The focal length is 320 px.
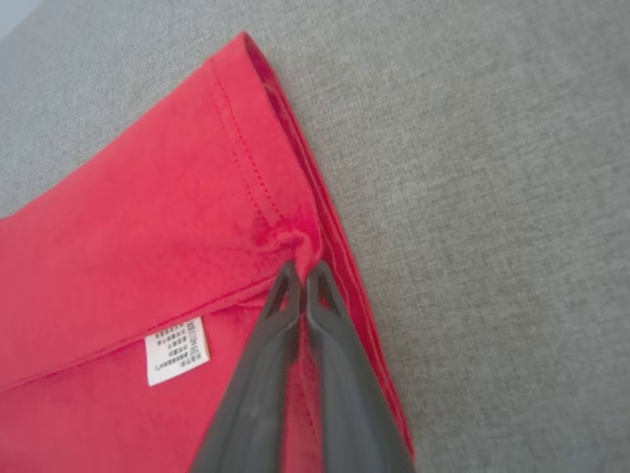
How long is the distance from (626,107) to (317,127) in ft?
0.272

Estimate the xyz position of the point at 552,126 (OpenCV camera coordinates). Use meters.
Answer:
(0.062, -0.029, 0.083)

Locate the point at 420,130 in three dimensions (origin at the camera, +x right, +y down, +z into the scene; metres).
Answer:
(0.030, -0.031, 0.093)

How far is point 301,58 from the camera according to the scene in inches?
4.38

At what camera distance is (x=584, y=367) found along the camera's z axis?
7.5 centimetres

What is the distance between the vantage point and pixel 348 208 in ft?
0.324

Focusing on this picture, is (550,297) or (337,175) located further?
(337,175)

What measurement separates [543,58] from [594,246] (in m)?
0.052

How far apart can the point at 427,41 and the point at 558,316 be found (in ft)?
0.275

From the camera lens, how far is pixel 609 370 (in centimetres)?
7.3

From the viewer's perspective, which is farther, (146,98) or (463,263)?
(146,98)

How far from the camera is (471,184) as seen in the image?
0.087 meters

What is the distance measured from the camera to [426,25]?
0.095 meters

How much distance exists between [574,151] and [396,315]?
0.063 metres

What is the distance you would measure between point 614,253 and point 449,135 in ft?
0.163

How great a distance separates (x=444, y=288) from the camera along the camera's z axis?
0.088 meters

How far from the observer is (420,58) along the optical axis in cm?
9.5

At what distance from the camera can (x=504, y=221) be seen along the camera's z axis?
0.274 feet

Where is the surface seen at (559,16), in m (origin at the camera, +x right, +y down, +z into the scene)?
(0.067, -0.060, 0.084)

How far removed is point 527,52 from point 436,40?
0.082ft

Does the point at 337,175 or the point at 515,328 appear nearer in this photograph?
the point at 515,328
